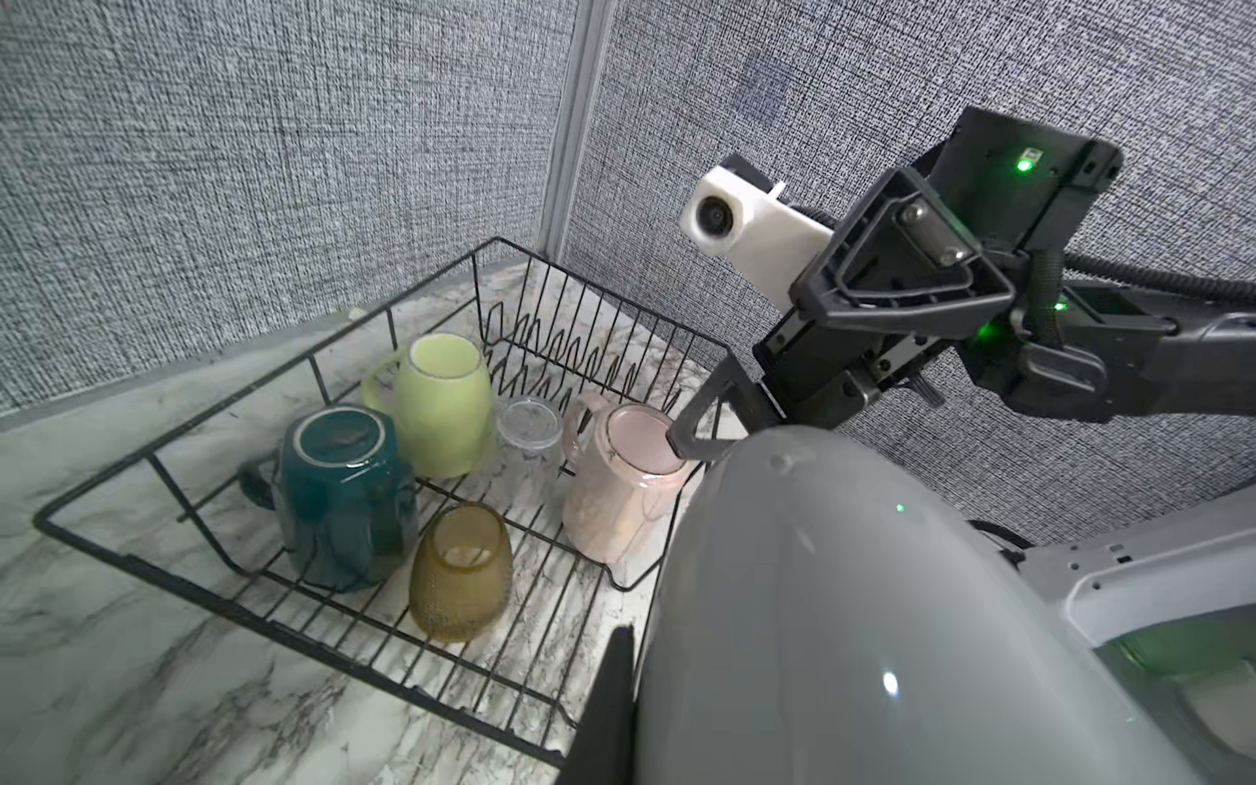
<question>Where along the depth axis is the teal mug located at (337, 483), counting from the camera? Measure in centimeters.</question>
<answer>25.7 cm</answer>
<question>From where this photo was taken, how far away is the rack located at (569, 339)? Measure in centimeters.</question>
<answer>64.2 cm</answer>
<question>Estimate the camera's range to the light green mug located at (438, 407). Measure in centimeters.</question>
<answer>35.0 cm</answer>
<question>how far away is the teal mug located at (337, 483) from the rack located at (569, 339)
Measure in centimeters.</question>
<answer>41.3 cm</answer>
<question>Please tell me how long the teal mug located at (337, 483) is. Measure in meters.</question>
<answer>0.123 m</answer>
